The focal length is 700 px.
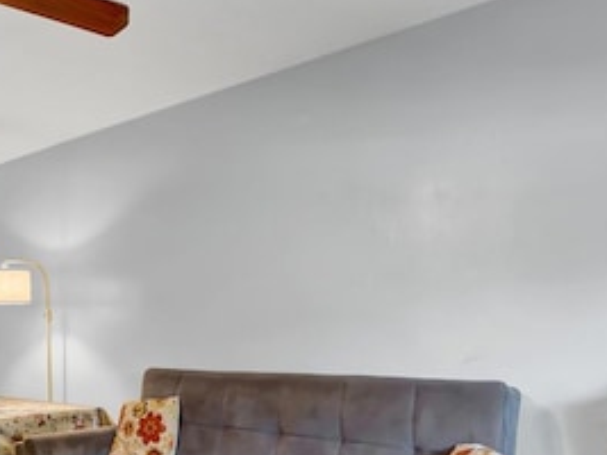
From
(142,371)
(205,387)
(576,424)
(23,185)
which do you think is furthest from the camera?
(23,185)

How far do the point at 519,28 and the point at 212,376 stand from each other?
1.99 m

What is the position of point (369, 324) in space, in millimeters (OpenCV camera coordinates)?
(281, 439, 3172)

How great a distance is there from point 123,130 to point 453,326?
239 centimetres

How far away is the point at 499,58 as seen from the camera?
3.03 meters

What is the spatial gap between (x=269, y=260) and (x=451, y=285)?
943 millimetres

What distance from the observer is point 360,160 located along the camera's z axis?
3.31m

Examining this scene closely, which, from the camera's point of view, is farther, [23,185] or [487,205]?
[23,185]

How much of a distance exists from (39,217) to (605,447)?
3.71 meters

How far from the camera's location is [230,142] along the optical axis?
3.77 m

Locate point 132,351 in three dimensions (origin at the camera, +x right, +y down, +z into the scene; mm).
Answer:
(-1024, 742, 4038)

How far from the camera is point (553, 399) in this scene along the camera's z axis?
2.71 m

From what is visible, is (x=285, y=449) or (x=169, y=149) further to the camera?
(x=169, y=149)

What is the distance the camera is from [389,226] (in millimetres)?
3176

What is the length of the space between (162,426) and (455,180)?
1.73 metres

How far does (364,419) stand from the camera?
286cm

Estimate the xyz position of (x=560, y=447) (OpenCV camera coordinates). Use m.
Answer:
(0.92, 0.81, 2.66)

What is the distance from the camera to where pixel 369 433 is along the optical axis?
9.26 ft

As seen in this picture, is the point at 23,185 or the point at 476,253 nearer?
the point at 476,253

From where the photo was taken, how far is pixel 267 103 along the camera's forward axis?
144 inches

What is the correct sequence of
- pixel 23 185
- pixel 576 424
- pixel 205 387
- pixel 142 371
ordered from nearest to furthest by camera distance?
pixel 576 424
pixel 205 387
pixel 142 371
pixel 23 185

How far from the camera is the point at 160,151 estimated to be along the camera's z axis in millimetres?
4085

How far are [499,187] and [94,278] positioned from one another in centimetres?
253
